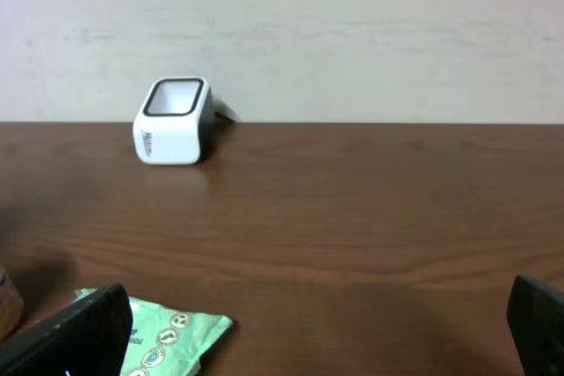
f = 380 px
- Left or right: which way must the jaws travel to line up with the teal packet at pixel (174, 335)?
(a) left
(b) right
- a
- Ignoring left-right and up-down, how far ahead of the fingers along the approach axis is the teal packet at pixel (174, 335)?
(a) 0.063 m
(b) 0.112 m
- b
